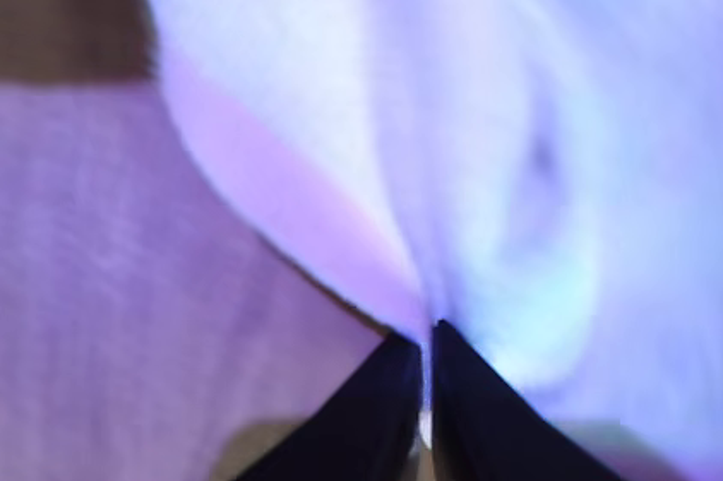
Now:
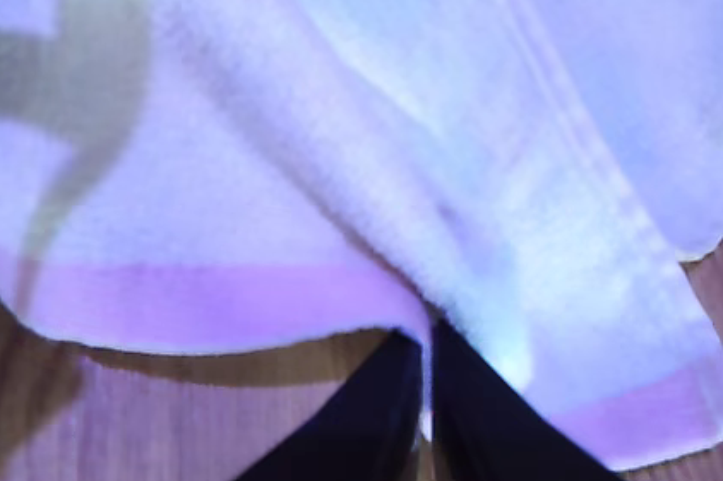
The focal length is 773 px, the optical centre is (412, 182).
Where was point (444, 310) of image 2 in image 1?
moved
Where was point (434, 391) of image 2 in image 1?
on the gripper
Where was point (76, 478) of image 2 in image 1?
hidden
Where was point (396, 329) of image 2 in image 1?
on the gripper
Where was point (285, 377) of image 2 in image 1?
hidden
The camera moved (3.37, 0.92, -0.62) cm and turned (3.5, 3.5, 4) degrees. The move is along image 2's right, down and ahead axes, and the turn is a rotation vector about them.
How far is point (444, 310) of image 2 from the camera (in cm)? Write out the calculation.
Same point in image 1: it moved, so can't triangulate
Depth by eye ≈ 13.1 cm
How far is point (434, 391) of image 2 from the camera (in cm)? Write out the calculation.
Same point in image 1: it moves with the camera, so can't triangulate
Depth by eye ≈ 11.3 cm
